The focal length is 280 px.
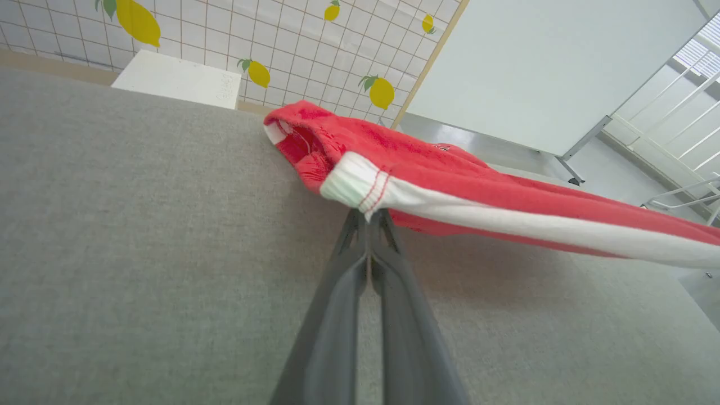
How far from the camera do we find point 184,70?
62.6cm

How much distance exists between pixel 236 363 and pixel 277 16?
0.689 metres

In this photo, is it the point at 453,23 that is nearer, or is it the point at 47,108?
the point at 47,108

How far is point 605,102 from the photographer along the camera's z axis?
4.073 ft

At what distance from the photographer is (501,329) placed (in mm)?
194

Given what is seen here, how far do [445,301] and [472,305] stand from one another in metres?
0.024

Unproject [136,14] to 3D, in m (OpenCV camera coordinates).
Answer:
(-0.457, -0.371, 0.558)

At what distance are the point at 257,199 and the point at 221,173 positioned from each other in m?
0.033

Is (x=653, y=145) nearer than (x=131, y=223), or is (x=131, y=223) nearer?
(x=131, y=223)

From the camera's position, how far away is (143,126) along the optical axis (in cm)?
20.3

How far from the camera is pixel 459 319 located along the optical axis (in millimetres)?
186

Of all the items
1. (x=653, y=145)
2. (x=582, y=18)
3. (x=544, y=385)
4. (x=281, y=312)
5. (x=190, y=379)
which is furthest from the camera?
(x=653, y=145)

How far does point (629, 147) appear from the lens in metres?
2.611

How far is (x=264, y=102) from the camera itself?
760mm

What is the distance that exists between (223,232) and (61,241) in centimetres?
7.4

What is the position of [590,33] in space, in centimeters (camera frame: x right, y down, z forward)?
(85.9, -57.9, 96.5)

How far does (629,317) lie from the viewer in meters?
0.268

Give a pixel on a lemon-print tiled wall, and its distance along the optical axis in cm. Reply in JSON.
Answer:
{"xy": [314, 50], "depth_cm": 68.2}
